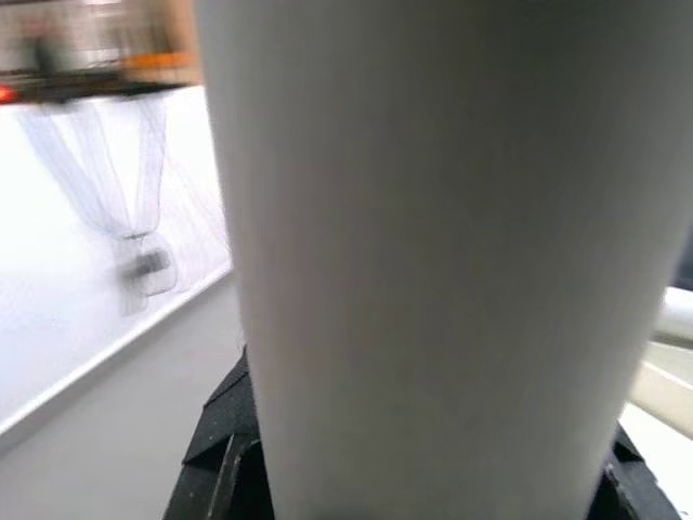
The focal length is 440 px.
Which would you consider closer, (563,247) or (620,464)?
(563,247)

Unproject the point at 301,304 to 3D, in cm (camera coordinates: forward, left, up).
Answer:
(4.8, 0.5, -0.6)

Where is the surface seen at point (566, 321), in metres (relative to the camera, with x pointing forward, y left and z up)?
(0.045, -0.023, -0.007)

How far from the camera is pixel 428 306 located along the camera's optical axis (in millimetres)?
45

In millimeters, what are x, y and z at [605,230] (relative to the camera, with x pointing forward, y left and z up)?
(41, -25, 2)

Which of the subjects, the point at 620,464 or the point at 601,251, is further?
the point at 620,464

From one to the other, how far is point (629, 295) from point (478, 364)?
0.67 inches

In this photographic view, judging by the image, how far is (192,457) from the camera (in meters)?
0.065

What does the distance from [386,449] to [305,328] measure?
0.061 ft

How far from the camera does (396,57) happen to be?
0.125 feet

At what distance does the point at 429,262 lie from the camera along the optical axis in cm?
4.4

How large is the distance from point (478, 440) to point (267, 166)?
0.131 ft

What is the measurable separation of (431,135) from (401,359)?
0.078 feet

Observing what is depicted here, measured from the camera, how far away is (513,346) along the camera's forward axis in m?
0.046

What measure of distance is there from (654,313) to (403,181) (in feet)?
0.109

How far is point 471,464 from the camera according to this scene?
5.3 centimetres

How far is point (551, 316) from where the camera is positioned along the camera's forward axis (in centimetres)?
4.5

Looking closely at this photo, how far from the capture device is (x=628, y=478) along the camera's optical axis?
2.40 inches

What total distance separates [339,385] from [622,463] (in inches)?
1.82

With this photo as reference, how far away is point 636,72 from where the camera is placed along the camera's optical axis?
3.7 centimetres
